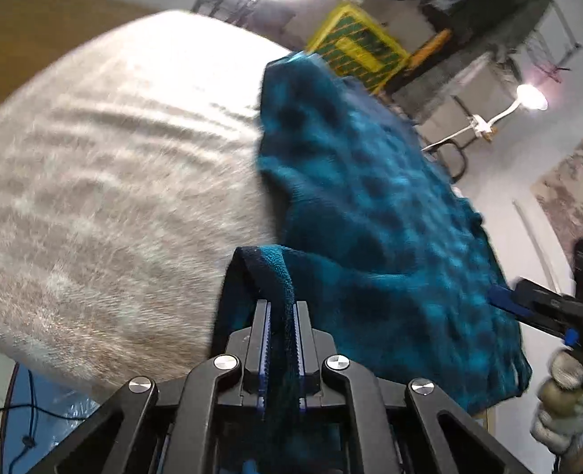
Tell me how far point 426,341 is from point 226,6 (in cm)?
128.8

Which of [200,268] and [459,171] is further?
[459,171]

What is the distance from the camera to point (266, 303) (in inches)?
4.40

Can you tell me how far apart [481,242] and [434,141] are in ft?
4.599

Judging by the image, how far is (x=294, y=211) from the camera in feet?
0.687

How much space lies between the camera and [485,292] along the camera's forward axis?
377mm

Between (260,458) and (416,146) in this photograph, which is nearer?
(260,458)

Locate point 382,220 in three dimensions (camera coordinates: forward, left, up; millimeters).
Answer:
(276, -94, 17)

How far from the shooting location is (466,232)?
0.466 meters

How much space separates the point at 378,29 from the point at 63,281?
120.3 centimetres

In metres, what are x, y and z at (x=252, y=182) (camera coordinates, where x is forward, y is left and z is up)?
(0.227, 0.032, 0.046)

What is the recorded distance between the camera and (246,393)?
0.070 meters

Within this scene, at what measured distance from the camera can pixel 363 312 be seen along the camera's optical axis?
200mm

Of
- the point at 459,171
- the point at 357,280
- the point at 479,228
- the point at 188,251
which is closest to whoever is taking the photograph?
the point at 188,251

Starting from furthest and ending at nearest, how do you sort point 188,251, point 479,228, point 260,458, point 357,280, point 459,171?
point 459,171
point 479,228
point 357,280
point 188,251
point 260,458

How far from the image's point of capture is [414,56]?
0.930 metres

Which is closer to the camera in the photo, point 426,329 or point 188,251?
point 188,251

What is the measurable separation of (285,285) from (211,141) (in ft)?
0.520

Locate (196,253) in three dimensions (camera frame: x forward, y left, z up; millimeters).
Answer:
(166, 60, -10)

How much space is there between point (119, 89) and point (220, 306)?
227 millimetres

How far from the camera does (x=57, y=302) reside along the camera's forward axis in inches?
4.05

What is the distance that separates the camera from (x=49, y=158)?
0.434 ft

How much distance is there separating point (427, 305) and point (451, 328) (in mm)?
60
